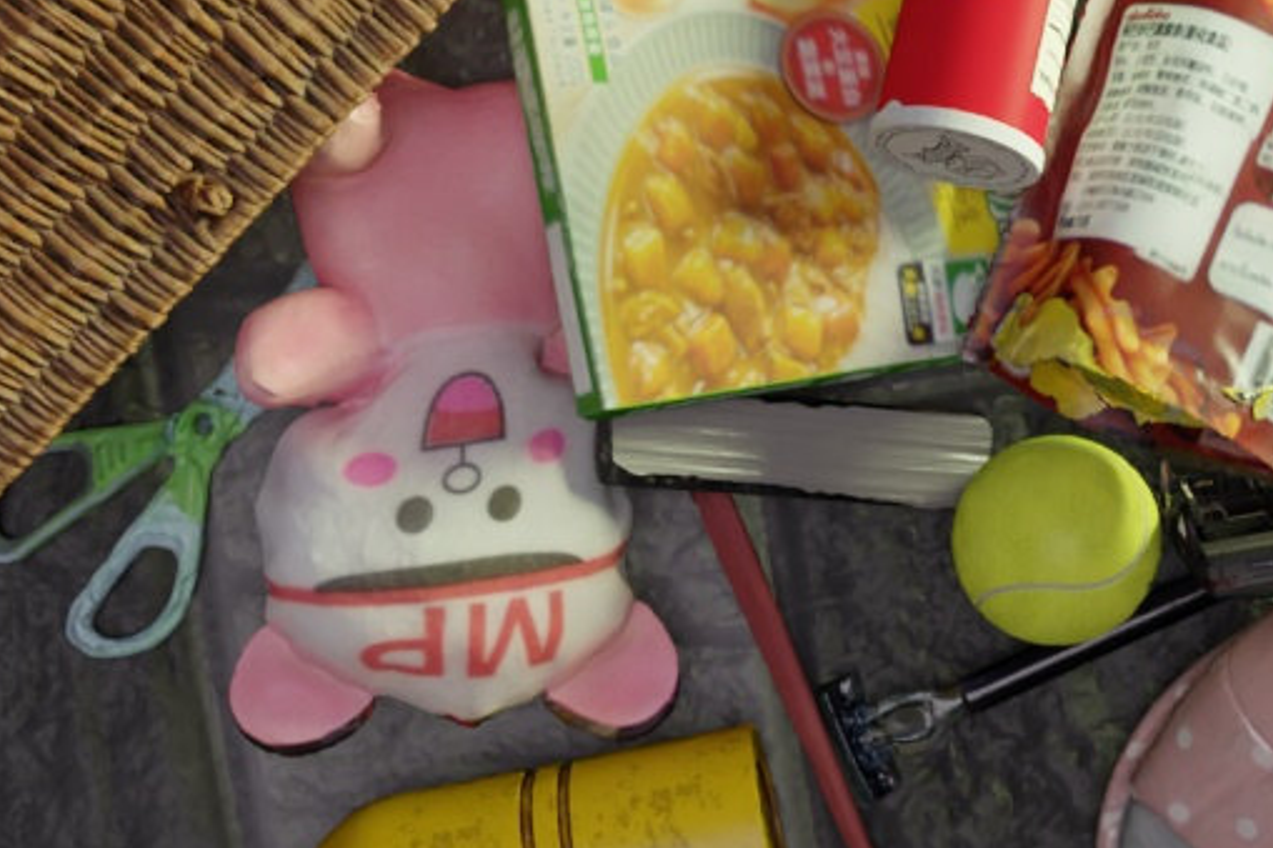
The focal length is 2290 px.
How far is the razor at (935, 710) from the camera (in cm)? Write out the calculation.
Edge pixels: (849, 772), (1187, 575)
Real size parallel to the image plane: about 12.6 cm
Size in pixels = sqrt((1187 - 849)^2 + (772 - 575)^2) = 391 px
Distance from the camera = focal length * real size / size in pixels = 2290 * 12.6 / 391 = 73.8 cm
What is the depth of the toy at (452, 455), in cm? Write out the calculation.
Edge pixels: (452, 88), (456, 724)
Real size parallel to the image plane: about 19.6 cm
Size in pixels = sqrt((456 - 452)^2 + (724 - 88)^2) = 636 px
Distance from the camera = focal length * real size / size in pixels = 2290 * 19.6 / 636 = 70.6 cm
